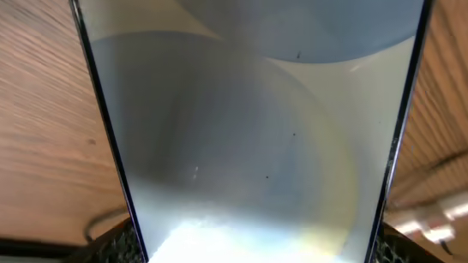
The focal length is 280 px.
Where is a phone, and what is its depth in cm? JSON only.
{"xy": [254, 72], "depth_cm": 6.3}
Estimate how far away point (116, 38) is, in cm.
6.1
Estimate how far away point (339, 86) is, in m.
0.06
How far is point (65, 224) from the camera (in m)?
0.31
